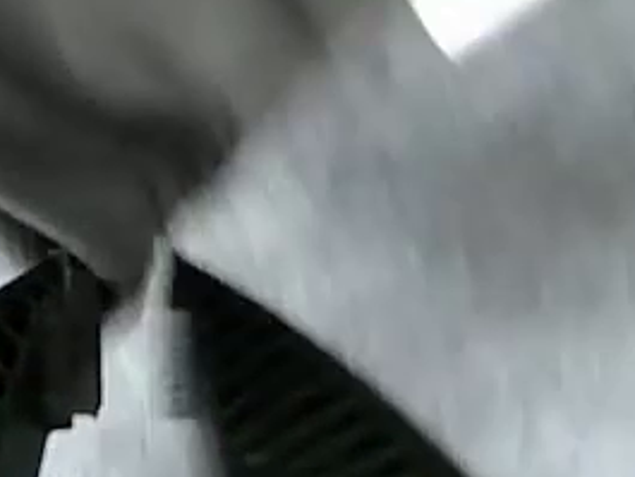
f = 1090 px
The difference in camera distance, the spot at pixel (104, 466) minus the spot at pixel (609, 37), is 0.041 metres.
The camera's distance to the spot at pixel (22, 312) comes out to 0.119 metres.
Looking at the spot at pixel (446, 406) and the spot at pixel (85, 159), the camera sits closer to the spot at pixel (85, 159).
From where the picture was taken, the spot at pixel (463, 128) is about 0.180 metres away.
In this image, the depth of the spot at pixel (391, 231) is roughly 0.190 metres.
